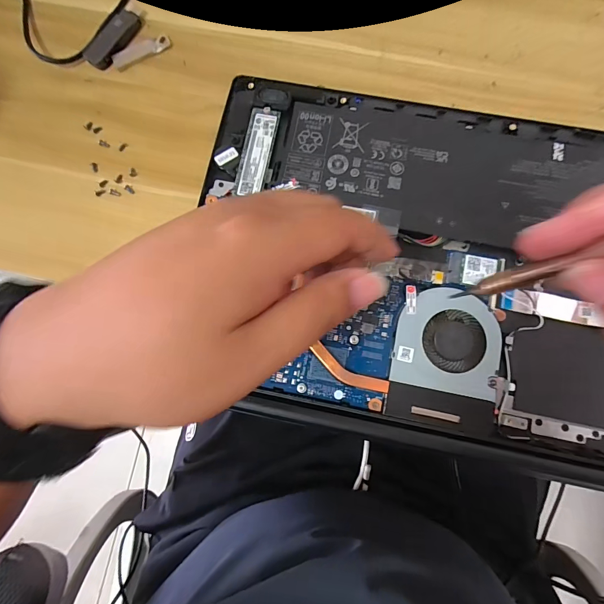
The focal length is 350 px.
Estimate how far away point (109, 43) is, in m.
0.278
